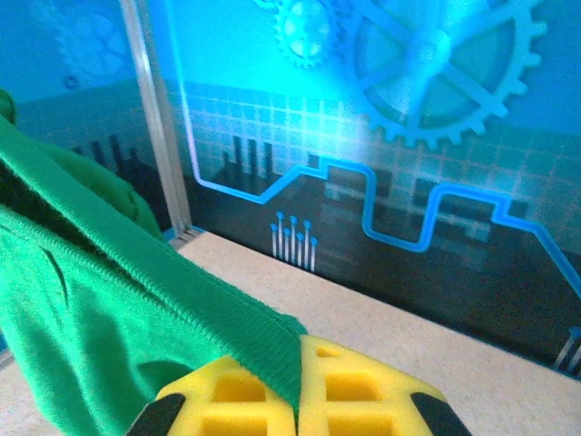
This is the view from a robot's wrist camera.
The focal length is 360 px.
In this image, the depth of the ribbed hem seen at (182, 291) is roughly 3.1 inches.
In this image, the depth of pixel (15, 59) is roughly 24.2 inches.
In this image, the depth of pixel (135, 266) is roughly 3.2 inches.
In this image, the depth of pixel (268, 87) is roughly 27.2 inches.
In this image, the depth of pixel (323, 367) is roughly 2.8 inches.
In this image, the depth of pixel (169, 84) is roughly 32.8 inches.
